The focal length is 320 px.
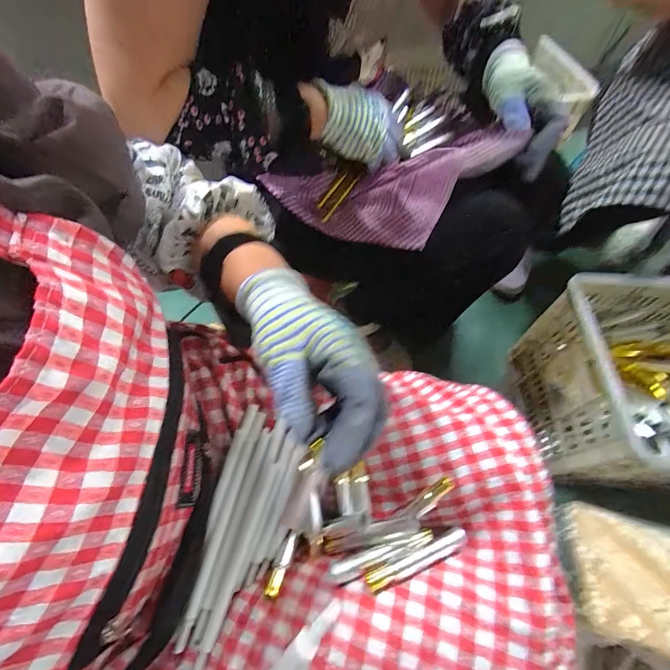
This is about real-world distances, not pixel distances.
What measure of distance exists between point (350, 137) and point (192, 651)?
524 millimetres

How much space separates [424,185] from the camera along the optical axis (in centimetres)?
39.6

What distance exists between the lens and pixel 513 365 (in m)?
0.736

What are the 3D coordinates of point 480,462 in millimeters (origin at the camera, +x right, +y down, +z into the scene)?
(123, 108, 273)

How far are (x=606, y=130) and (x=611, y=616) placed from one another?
0.826m

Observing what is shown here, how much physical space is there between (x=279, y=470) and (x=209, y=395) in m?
0.097

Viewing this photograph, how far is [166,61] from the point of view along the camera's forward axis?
0.957 ft

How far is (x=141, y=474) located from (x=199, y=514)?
0.105 m

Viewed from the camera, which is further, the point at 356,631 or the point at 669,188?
the point at 669,188

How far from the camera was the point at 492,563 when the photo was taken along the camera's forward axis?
258mm

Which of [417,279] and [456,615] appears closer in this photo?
[456,615]

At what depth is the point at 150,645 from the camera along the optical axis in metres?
0.223

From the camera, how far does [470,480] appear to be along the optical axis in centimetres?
27.0

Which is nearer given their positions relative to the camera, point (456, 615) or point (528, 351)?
point (456, 615)

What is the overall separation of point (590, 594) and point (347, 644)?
0.254 metres

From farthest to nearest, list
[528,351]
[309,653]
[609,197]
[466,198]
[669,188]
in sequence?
[528,351]
[609,197]
[669,188]
[466,198]
[309,653]

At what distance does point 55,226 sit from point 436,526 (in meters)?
0.345

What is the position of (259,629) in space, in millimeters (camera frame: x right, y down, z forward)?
(-56, 222, 243)

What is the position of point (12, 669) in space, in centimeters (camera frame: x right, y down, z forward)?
(-14.3, 14.9, 14.4)

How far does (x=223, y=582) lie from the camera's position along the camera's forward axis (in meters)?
0.258

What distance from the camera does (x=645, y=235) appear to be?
87.6cm

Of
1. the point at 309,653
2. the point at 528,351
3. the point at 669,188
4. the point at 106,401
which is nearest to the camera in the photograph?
the point at 309,653

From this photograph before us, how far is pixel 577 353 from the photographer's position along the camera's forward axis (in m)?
0.547
